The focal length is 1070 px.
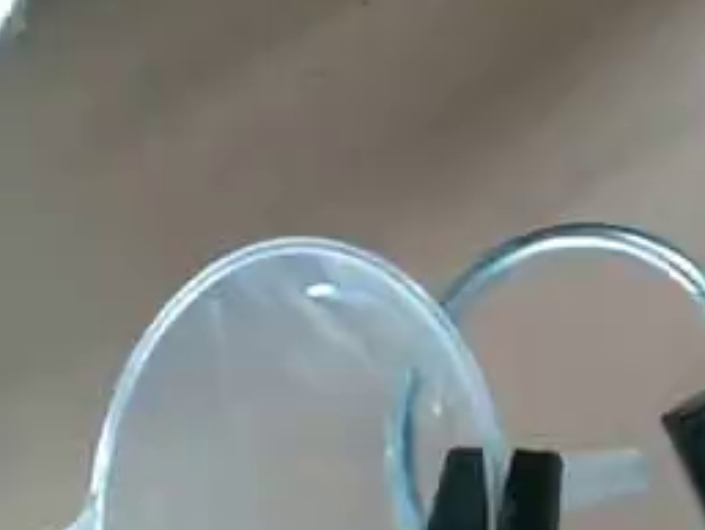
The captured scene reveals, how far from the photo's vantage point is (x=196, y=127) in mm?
762

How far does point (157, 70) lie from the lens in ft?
2.62

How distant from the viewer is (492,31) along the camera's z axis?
0.63 meters

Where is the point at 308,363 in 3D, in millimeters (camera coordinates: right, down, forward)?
(-8, 19, 221)

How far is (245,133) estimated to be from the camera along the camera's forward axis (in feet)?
2.40

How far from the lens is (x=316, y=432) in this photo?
0.747ft

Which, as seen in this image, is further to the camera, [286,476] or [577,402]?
[577,402]

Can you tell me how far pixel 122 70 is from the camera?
2.692ft

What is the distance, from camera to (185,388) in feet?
0.71

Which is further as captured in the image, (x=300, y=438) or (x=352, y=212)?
(x=352, y=212)

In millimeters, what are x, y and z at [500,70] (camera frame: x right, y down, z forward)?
(88, -116, 624)

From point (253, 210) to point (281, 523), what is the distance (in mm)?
489

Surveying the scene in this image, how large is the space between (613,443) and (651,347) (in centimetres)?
5.2

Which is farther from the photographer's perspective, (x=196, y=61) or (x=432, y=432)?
(x=196, y=61)

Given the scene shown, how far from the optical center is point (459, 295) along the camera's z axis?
22.8 cm

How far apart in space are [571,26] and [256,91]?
0.763 feet

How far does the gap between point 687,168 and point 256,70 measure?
322 millimetres

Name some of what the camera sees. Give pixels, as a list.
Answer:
- clear glass funnel [264, 399]
- wire ring [588, 267]
